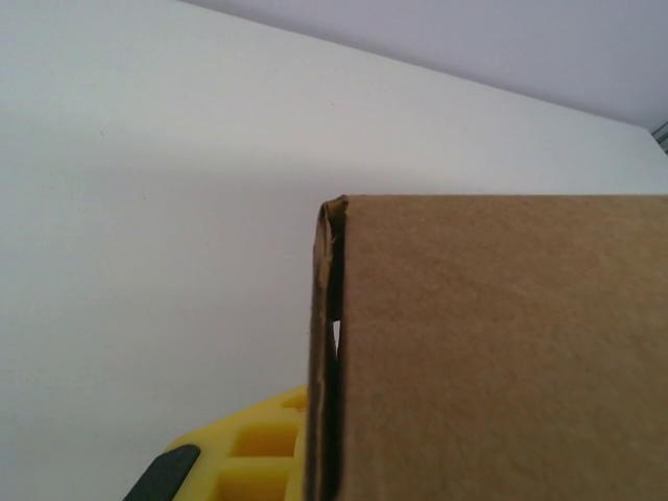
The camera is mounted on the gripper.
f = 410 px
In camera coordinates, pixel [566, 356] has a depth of 6.2 cm.
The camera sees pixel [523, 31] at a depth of 44.9 cm.
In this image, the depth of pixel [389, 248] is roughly 7.7 cm.
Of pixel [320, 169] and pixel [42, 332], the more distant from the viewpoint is pixel [320, 169].
